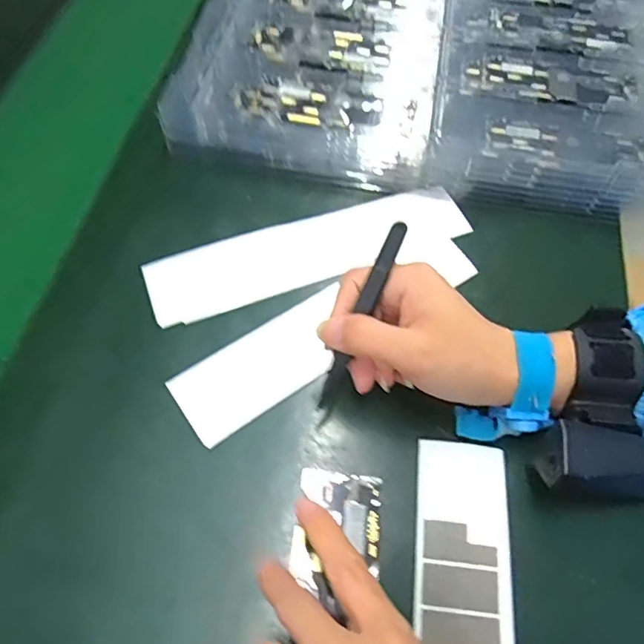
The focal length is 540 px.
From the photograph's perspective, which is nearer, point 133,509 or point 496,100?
point 133,509

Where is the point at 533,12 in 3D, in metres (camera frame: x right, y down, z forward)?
(0.191, -0.279, 0.487)

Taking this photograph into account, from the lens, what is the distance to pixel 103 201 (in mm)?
394

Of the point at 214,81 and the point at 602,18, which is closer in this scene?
the point at 214,81

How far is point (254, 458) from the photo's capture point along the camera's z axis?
316mm

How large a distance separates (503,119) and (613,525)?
29.8 centimetres

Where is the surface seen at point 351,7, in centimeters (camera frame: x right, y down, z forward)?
(2.7, -28.6, 48.9)

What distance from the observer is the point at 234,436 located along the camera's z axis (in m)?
0.320

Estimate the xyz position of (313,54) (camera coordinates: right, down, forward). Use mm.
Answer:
(-7, -224, 451)

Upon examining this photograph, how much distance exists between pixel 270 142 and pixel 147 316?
0.535 ft

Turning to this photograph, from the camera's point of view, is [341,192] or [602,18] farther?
[602,18]

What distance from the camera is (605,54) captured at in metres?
0.460

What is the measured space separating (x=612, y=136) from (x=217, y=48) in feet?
1.065

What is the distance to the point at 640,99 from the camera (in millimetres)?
428

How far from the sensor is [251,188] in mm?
418

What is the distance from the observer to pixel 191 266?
0.374 m

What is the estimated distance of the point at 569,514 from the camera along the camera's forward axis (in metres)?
0.303

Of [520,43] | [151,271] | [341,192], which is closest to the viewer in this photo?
[151,271]

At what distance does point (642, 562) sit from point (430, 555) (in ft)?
0.377

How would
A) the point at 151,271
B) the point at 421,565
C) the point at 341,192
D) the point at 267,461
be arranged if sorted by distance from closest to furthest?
the point at 421,565 < the point at 267,461 < the point at 151,271 < the point at 341,192

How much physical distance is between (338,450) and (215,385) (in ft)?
0.279

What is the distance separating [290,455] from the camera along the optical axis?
12.53 inches

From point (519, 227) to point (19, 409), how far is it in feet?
1.157
